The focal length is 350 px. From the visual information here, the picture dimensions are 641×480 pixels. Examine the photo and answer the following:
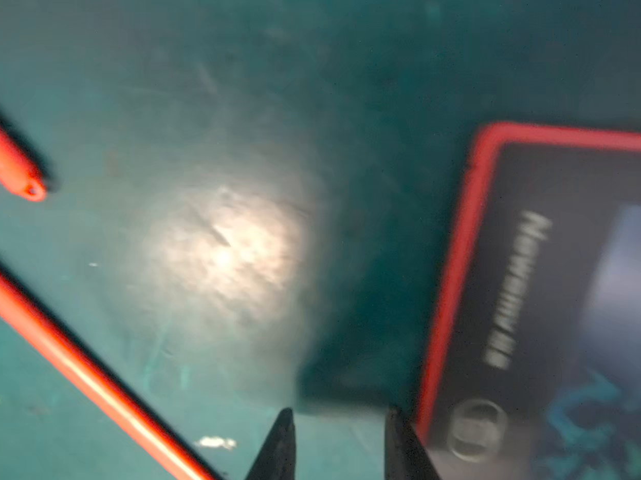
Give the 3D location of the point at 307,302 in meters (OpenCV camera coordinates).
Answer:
(-0.003, 0.015, 0.088)

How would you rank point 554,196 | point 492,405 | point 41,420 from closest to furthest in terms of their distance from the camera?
point 554,196, point 492,405, point 41,420

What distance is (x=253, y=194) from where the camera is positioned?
0.079 metres

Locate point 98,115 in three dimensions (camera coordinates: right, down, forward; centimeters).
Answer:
(-4.9, -2.6, 7.8)

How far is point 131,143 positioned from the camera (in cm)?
7.9

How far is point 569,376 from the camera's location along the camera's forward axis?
0.276ft

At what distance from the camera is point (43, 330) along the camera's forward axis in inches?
4.01

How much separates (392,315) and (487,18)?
0.201 ft

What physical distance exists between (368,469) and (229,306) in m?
0.066

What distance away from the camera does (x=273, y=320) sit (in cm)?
9.2

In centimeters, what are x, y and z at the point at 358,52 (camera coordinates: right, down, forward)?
(0.7, -3.4, 6.6)

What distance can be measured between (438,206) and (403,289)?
0.021 metres

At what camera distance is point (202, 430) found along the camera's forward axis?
112 mm

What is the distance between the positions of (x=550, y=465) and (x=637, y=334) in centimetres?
4.4

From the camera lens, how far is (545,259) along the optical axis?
75 mm

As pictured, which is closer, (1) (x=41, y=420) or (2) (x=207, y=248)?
(2) (x=207, y=248)

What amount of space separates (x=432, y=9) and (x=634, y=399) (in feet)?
0.326

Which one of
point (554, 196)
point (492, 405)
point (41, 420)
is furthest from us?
point (41, 420)

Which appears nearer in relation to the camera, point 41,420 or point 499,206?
point 499,206

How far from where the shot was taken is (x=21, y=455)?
130 millimetres

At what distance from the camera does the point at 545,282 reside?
0.077 meters

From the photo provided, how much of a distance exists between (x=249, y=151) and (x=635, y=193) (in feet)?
0.262
